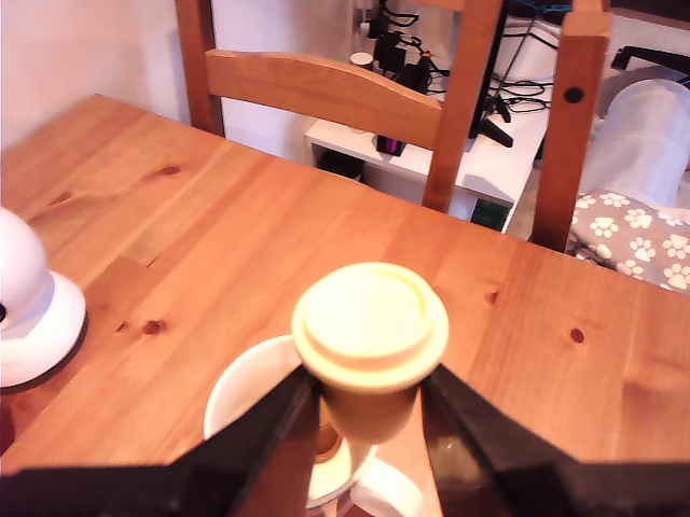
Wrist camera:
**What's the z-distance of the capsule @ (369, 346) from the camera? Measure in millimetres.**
96 mm

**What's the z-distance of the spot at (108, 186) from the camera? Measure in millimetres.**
440 mm

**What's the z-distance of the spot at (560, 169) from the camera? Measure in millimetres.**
366 mm

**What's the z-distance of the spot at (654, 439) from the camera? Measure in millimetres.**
296 mm

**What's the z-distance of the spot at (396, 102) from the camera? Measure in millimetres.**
498 mm

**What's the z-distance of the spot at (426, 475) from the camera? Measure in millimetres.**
286 mm

